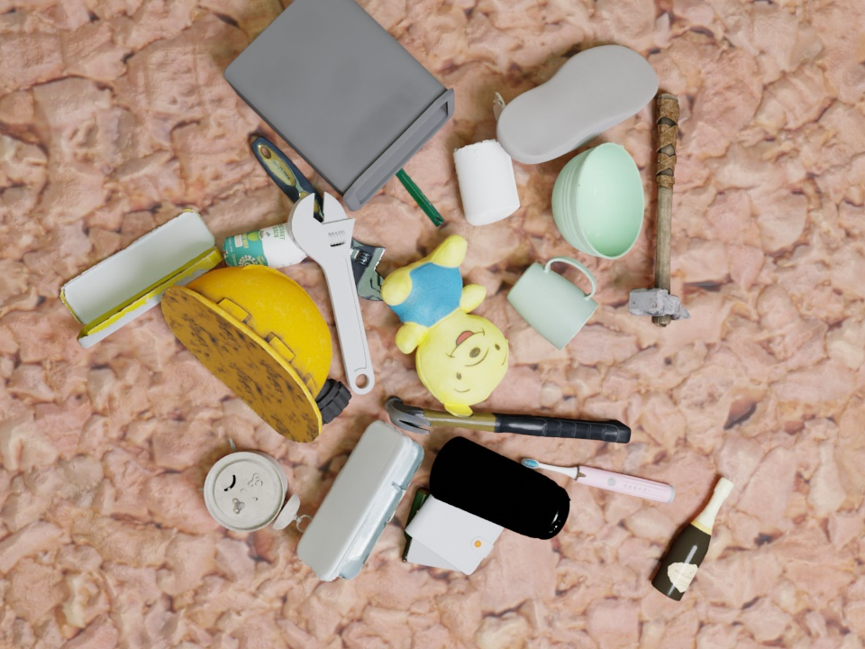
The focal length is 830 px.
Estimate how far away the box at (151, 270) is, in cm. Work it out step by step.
Opposite edges: (74, 317), (211, 231)
True size ≈ 20.8 cm
Size in the image = √((211 − 74)² + (317 − 231)²) = 162 px
Depth = focal length × true size / size in the image = 830 × 20.8 / 162 = 106.6 cm
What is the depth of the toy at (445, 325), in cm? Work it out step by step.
Opposite edges: (408, 263), (472, 413)
True size ≈ 21.5 cm
Size in the image = √((472 − 408)² + (413 − 263)²) = 163 px
Depth = focal length × true size / size in the image = 830 × 21.5 / 163 = 109.5 cm
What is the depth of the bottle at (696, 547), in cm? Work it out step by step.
Opposite edges: (723, 477), (664, 595)
True size ≈ 18.7 cm
Size in the image = √((723 − 664)² + (595 − 477)²) = 132 px
Depth = focal length × true size / size in the image = 830 × 18.7 / 132 = 117.6 cm
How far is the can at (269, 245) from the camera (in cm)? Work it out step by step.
Opposite edges: (224, 259), (294, 241)
True size ≈ 9.5 cm
Size in the image = √((294 − 224)² + (259 − 241)²) = 72 px
Depth = focal length × true size / size in the image = 830 × 9.5 / 72 = 109.5 cm
